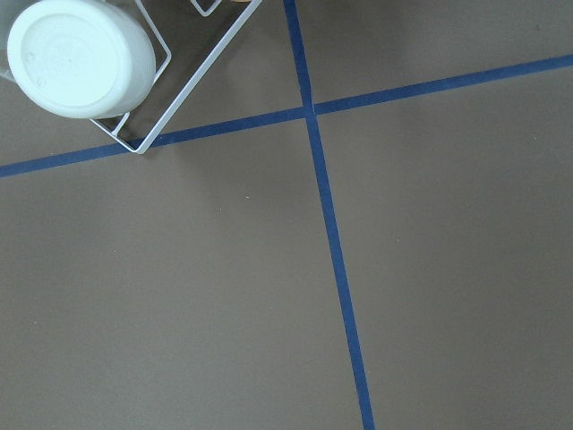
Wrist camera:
What is the depth value of the point at <260, 15> (metres)? Tell me briefly.
Close to 0.357 m.
What is the depth value of the point at <434, 171> (metres)? Tell me briefly.
Close to 0.361 m.
What is the depth value of the point at <504, 113> (metres)? Tell me briefly.
Close to 0.357 m.
